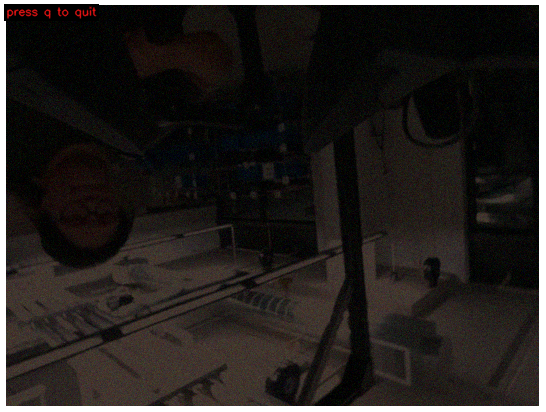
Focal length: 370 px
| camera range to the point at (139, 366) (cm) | 270.9 |
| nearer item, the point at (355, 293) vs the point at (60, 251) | point at (60, 251) |
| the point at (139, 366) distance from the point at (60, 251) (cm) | 243.1 |
